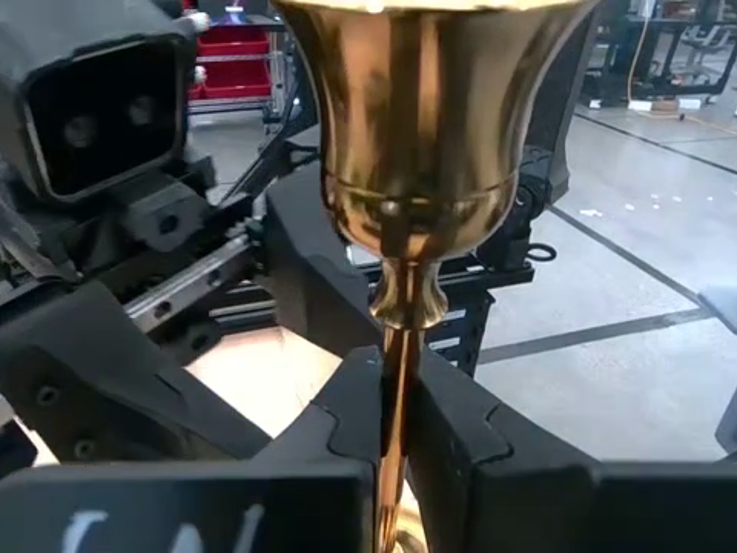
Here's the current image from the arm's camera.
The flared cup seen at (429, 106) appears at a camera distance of 7 centimetres.
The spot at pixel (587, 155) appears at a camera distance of 381 centimetres.
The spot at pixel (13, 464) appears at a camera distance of 14 centimetres.
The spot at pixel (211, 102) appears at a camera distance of 401 centimetres.
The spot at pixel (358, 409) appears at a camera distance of 7 centimetres.
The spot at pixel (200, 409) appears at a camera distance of 11 centimetres.
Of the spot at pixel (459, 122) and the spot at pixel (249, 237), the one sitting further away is the spot at pixel (249, 237).
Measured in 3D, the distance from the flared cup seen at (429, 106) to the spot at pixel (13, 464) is 15 centimetres.
